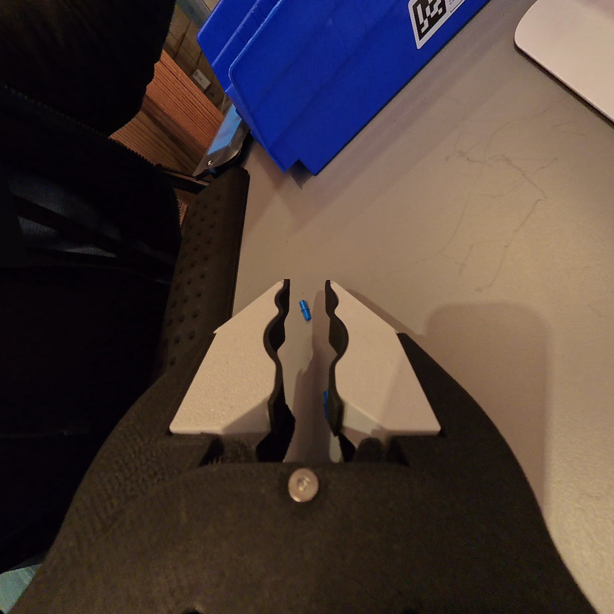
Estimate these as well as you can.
**Question:** For this photo, is the spot at (56, 4) or the spot at (13, 376) closer to the camera?
(A) the spot at (13, 376)
(B) the spot at (56, 4)
**Answer:** A

**Question:** how far the spot at (56, 4) from the spot at (442, 537)
(A) 11.2 cm
(B) 50.1 cm
(C) 106.0 cm
(D) 23.7 cm
**Answer:** B

**Question:** Give me the depth of the spot at (50, 318).
(A) 11.5 cm
(B) 35.5 cm
(C) 20.3 cm
**Answer:** C

**Question:** For the spot at (310, 178) and the spot at (442, 537), which is farther from the camera?
(A) the spot at (442, 537)
(B) the spot at (310, 178)
**Answer:** B

**Question:** Can you estimate how far the spot at (50, 318) is from the spot at (310, 178)?
(A) 24.9 cm
(B) 75.1 cm
(C) 43.2 cm
(D) 14.4 cm
**Answer:** A

**Question:** Work out how far the spot at (306, 266) is from the camera's viewpoint.
(A) 11.6 cm
(B) 6.4 cm
(C) 21.0 cm
**Answer:** C

**Question:** camera to the spot at (304, 388) distance pls
(A) 25.6 cm
(B) 17.2 cm
**Answer:** B

